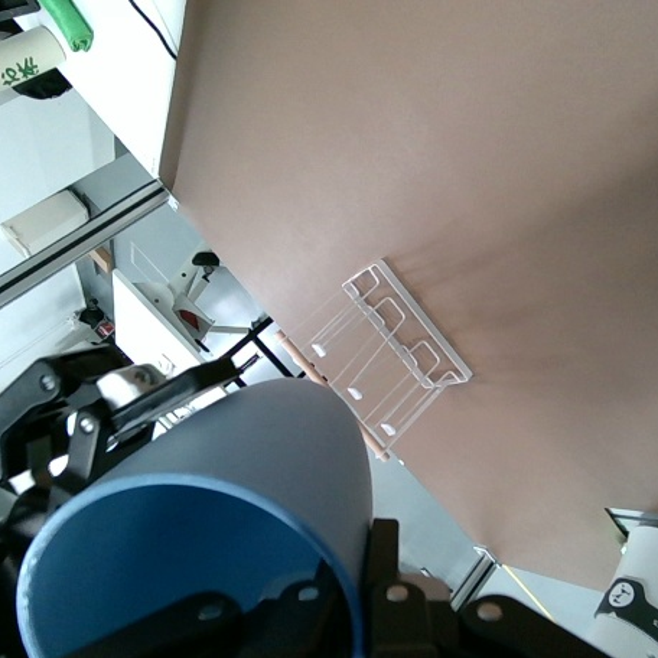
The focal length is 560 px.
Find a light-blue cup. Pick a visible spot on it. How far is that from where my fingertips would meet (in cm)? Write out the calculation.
Where the fingertips would meet: at (369, 551), depth ≈ 16.4 cm
Light-blue cup: at (250, 494), depth ≈ 11.1 cm
Forward = object depth − fingertip depth = 11.1 − 16.4 = -5.3 cm
Right of the fingertips ≈ -2.0 cm
Down from the fingertips ≈ -3.1 cm
Total distance = √(forward² + right² + down²) = √((-5.3)² + (-2.0)² + (-3.1)²) = 6.5 cm
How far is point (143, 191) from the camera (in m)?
1.252
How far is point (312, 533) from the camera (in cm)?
11.4
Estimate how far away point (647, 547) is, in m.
0.794
